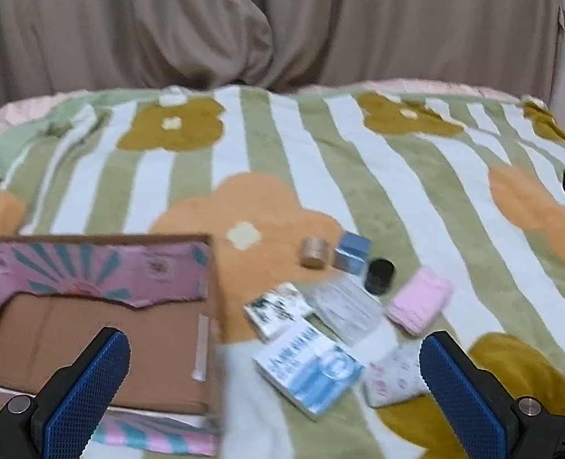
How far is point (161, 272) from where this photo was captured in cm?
34.0

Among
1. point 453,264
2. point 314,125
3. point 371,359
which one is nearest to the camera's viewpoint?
point 371,359

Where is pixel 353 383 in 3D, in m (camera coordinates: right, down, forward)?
(0.067, 0.142, 0.293)

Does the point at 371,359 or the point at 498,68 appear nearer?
the point at 371,359

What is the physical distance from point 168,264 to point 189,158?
1.077ft

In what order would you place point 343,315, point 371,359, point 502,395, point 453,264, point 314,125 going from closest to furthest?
point 502,395 < point 371,359 < point 343,315 < point 453,264 < point 314,125

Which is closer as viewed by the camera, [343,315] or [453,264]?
[343,315]

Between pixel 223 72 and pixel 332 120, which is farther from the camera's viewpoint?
pixel 223 72

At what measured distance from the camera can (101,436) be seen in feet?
0.800

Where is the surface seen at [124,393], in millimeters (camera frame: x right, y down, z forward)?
(-156, 162, 288)

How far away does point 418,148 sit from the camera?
0.593 m

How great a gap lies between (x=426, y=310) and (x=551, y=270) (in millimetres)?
258

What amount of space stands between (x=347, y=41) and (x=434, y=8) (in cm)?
32.3

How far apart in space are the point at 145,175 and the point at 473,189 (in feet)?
1.843

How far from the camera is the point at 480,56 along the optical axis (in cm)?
95.3

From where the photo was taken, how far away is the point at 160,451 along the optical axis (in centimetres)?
24.4

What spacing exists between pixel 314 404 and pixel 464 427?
22.3 centimetres

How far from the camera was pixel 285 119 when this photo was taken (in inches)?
30.16

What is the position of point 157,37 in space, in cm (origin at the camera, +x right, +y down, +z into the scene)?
(-35.4, -55.2, 83.6)

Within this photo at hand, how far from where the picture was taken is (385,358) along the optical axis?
309 mm

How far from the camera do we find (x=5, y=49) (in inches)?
30.94

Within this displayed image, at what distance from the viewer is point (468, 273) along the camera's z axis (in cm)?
41.7

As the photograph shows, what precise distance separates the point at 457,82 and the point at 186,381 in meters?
1.190
